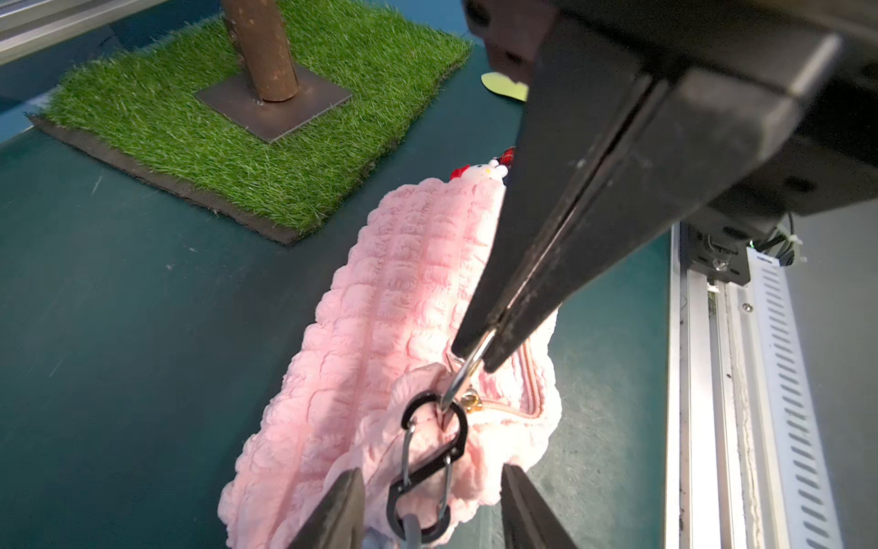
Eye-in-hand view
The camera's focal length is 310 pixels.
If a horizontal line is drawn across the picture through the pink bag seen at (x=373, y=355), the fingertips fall below it.
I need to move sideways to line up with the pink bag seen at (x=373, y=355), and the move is 3.3 centimeters to the left.
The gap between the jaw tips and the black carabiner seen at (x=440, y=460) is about 0.5 centimeters.
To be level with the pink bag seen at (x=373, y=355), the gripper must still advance 7.3 centimeters.
